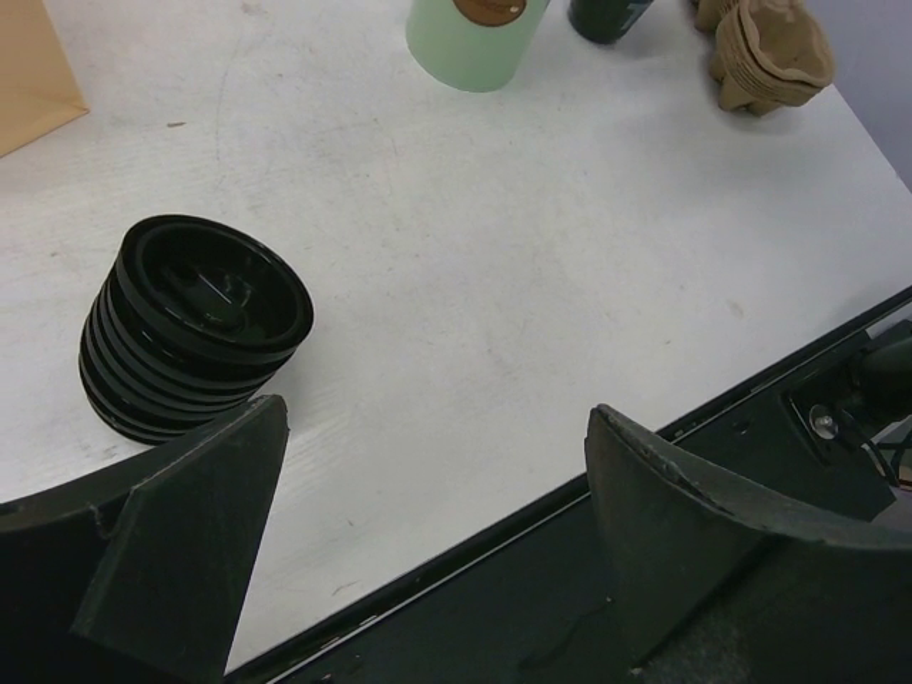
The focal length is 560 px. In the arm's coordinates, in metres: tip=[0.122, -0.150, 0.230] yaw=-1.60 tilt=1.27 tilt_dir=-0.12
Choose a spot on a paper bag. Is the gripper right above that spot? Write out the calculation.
Paper bag: pixel (39, 91)
Spot straight below the gripper: (341, 499)
Error right in the image ≈ -0.210 m
Error up in the image ≈ 0.229 m
Image right, in the arm's axes = (cos(yaw), sin(yaw)) = (cos(-1.60), sin(-1.60)) = (-0.029, -1.000)
Image up, in the arm's axes = (-sin(yaw), cos(yaw)) = (1.000, -0.029)
Move = error right × image right + error up × image up = -0.210 × (-0.029, -1.000) + 0.229 × (1.000, -0.029) = (0.235, 0.203) m
New position = tip + move = (0.122, -0.150) + (0.235, 0.203) = (0.357, 0.053) m
Length of the move = √(0.235² + 0.203²) = 0.311 m
Lined up (within 0.02 m)? 0.311 ≥ 0.02, so no
